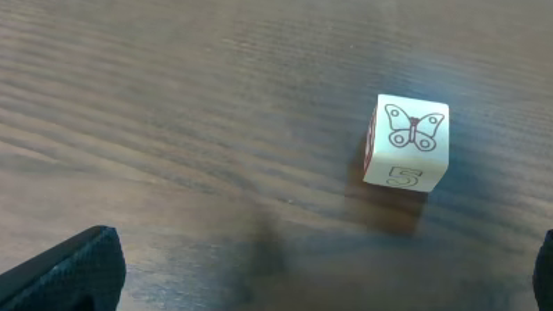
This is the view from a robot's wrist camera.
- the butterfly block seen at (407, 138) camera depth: 0.178 metres
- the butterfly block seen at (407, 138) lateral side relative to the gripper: Right
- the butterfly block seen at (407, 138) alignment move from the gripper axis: Right: 0.033 metres; down: 0.022 metres
